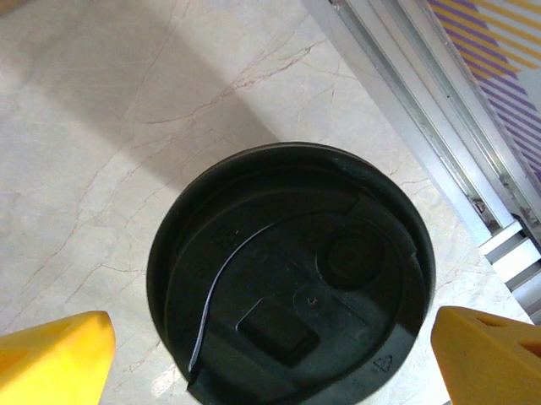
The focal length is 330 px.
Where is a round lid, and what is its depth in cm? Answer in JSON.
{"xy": [291, 278], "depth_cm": 8.9}
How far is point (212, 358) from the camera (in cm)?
9.6
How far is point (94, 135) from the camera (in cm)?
19.5
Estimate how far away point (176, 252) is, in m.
0.095
